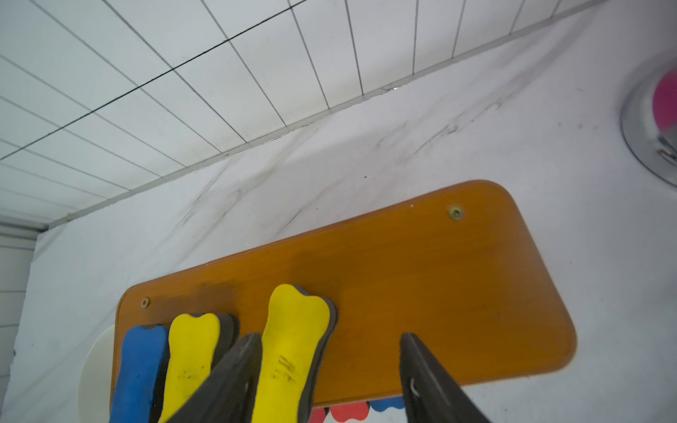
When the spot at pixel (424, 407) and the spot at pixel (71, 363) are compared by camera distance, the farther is the spot at pixel (71, 363).
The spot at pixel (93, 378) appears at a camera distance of 11.8 inches.
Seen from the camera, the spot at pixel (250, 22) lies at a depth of 10.5 inches.
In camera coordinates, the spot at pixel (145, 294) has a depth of 7.6 inches.
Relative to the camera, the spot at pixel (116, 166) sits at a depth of 16.1 inches.
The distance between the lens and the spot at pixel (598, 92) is 10.8 inches.
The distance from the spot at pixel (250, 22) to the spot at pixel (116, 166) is 13.3 inches.
